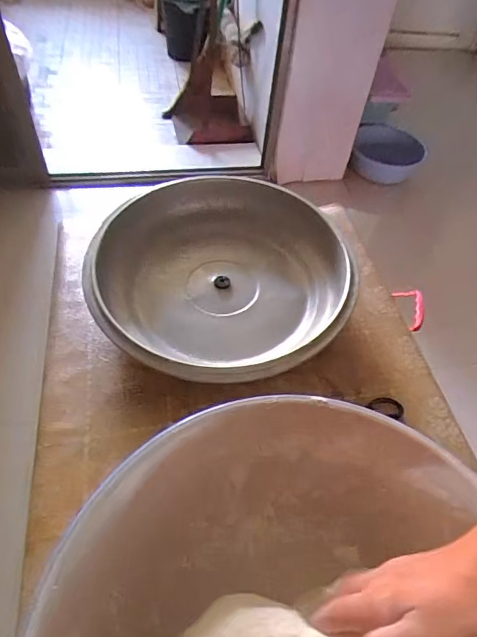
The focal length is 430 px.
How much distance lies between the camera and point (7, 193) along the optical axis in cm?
141.7

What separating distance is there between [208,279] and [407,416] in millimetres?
333

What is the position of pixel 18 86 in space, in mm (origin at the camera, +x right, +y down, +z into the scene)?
(-645, -678, 1265)

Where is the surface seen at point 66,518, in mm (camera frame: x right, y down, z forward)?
(-180, 209, 452)

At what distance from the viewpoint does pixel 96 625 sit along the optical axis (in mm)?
340

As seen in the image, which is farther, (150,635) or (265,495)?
(265,495)

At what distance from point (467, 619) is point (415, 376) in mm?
372

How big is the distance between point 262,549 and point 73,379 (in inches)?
12.03

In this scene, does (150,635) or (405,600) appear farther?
(150,635)

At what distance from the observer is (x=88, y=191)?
4.947 ft

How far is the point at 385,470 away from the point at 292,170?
1.45 m

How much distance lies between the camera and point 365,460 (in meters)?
0.42

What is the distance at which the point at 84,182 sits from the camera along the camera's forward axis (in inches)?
58.36

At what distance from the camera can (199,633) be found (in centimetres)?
34.0

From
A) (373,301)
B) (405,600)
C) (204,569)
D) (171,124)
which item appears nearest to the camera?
(405,600)

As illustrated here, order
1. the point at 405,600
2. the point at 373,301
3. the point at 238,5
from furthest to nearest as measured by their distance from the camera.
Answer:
1. the point at 238,5
2. the point at 373,301
3. the point at 405,600

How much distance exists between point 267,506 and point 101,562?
0.17 m

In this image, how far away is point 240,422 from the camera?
0.40 metres

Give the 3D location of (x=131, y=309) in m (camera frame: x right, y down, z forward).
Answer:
(-0.148, -0.013, 0.597)

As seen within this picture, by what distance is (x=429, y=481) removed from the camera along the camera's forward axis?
0.39 m

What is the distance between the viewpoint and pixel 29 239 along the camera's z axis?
4.890 feet

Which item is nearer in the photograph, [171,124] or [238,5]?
[238,5]

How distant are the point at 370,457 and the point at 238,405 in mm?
142
